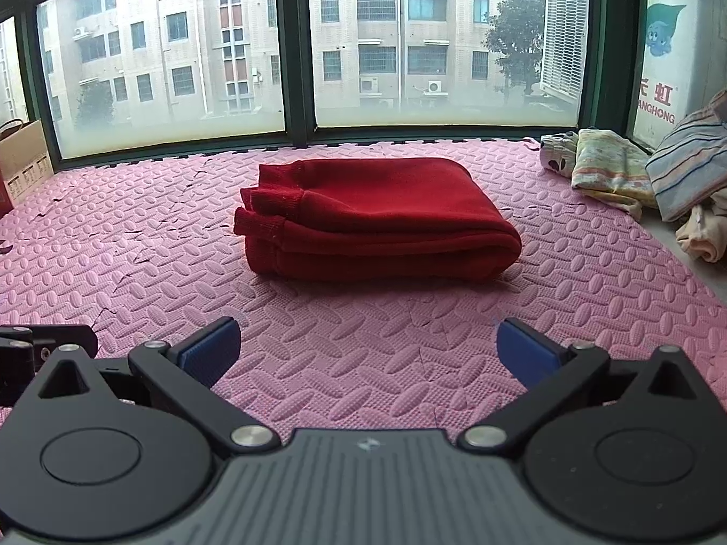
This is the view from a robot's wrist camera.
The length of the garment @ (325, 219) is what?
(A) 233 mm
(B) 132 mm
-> A
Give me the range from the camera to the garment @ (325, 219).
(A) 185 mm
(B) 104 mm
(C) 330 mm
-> C
